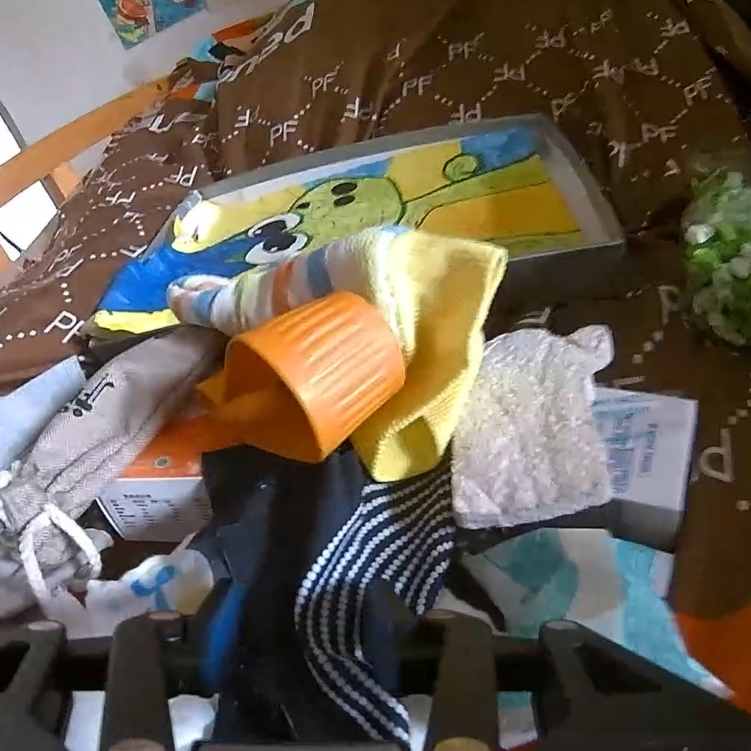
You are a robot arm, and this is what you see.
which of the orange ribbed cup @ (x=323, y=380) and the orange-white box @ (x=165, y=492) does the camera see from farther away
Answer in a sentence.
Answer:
Of the two, the orange ribbed cup @ (x=323, y=380) and the orange-white box @ (x=165, y=492), the farther is the orange-white box.
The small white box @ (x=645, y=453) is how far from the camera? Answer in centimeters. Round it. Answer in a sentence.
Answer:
Looking through the camera, the small white box @ (x=645, y=453) is about 17 cm away.
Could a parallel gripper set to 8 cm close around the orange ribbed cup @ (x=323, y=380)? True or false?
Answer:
true
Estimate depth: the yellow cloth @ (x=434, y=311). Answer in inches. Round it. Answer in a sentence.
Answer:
Looking through the camera, the yellow cloth @ (x=434, y=311) is about 7 in away.
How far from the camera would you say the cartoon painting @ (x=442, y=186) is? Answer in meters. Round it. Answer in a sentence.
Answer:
The cartoon painting @ (x=442, y=186) appears at a camera distance of 0.41 m.
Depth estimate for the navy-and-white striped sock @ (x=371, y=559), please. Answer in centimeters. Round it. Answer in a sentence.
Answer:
The estimated depth of the navy-and-white striped sock @ (x=371, y=559) from the camera is 16 cm.
